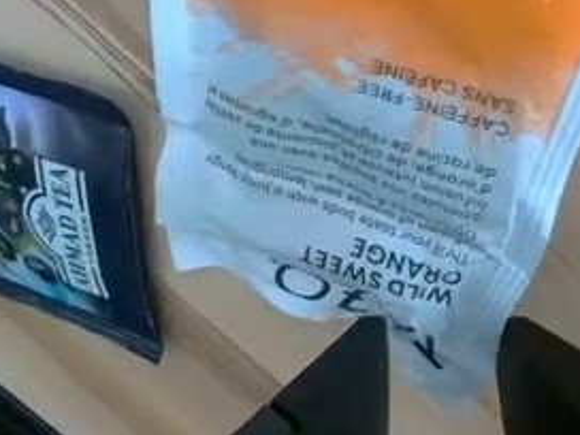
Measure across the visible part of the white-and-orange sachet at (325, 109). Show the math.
Actual size ~ 6.7 cm
Endpoints: (156, 69), (571, 169)
Size in pixels = sqrt((571 - 156)**2 + (169 - 69)**2) = 427 px
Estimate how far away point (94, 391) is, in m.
0.190
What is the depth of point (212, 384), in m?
0.164
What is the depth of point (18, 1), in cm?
12.2
